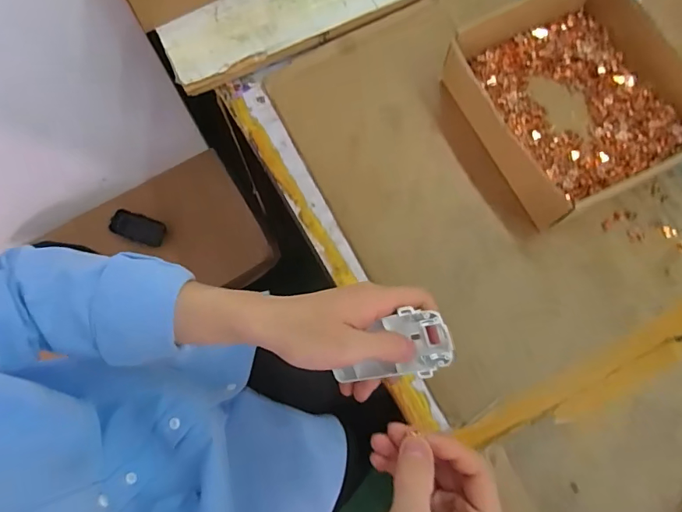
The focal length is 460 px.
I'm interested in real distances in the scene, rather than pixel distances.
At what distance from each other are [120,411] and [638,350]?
49.9 centimetres

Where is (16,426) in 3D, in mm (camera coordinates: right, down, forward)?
(-221, 116, 301)

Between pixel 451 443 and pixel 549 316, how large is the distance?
0.694ft

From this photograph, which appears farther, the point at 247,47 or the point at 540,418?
the point at 247,47

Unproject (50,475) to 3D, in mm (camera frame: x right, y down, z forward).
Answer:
(-199, 150, 302)

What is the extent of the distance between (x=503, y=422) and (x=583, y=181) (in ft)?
0.784

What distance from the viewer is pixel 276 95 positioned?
1.727 ft

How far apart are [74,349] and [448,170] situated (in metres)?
0.396

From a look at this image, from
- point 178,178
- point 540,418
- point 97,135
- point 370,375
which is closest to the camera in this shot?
point 370,375

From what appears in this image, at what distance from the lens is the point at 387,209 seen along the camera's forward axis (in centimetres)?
49.7

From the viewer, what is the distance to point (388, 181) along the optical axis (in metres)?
0.502

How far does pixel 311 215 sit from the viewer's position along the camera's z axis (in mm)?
492

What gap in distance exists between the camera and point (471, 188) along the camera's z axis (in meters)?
0.491

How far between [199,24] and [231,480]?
0.494 meters

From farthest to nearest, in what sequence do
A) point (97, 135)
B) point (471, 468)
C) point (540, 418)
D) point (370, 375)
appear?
point (97, 135), point (540, 418), point (370, 375), point (471, 468)

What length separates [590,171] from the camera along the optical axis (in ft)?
1.502

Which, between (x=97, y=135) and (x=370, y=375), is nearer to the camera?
(x=370, y=375)

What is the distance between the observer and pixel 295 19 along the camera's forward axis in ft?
1.732

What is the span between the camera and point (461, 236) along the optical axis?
0.482 meters

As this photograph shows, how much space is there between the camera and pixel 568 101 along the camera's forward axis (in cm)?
50.5

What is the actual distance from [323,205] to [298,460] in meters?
0.276

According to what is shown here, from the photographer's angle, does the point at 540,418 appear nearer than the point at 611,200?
Yes

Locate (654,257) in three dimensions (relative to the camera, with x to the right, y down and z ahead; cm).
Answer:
(30.3, 0.2, 46.1)
